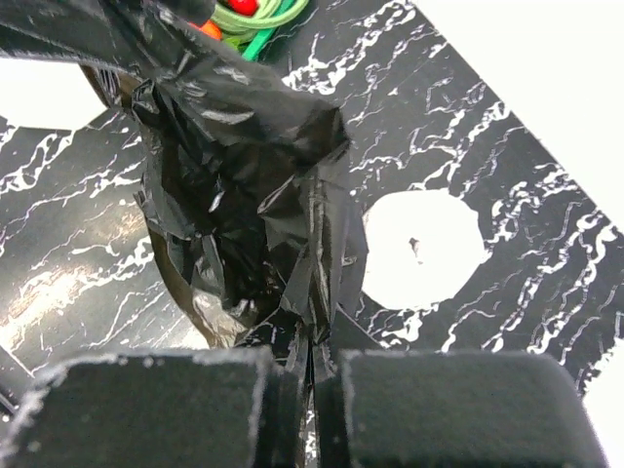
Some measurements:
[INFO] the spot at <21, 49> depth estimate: 10 centimetres
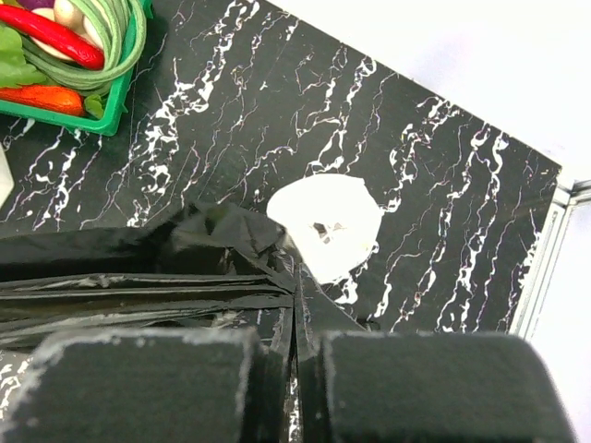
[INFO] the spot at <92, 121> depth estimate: 44 centimetres
